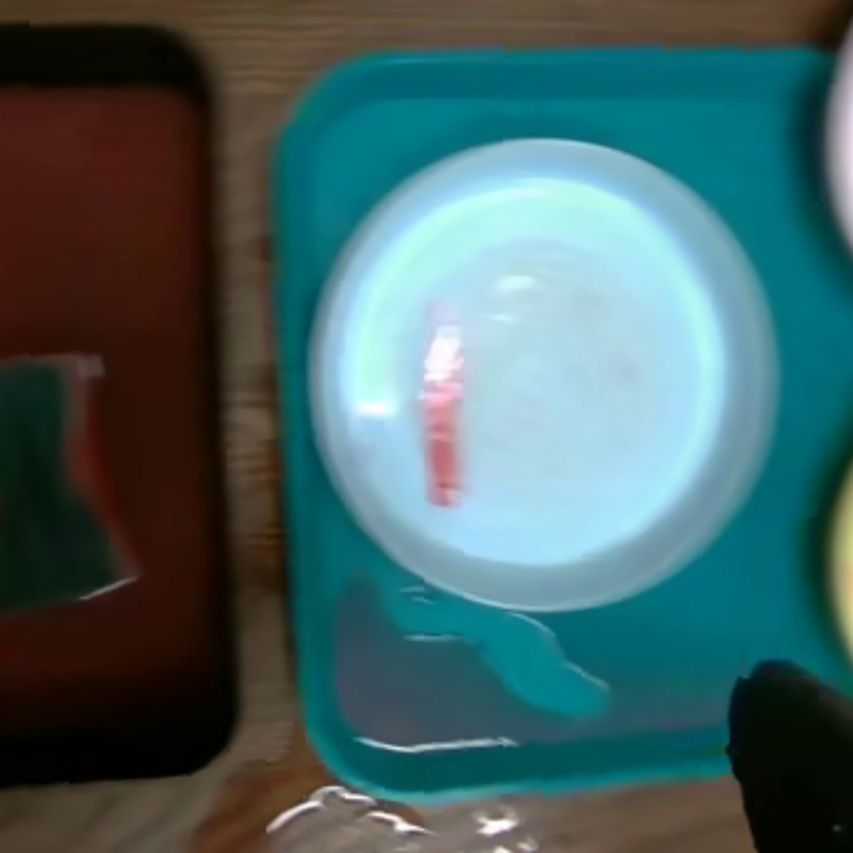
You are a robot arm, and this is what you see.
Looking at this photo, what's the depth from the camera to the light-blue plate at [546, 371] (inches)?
around 13.4 inches
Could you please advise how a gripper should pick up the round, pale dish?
Grip its rim gently and keep it level.
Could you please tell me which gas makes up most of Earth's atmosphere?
Nitrogen makes up most of Earth's atmosphere, at about 78 percent.
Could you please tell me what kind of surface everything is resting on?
The things are resting on a surface that looks like wood, with a visible grain.
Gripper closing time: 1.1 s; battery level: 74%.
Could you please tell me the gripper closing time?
The gripper closing time is 1.1 s.
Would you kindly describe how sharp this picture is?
The picture is rather blurry, with soft edges and little fine detail.
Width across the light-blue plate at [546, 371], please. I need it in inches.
around 8.1 inches
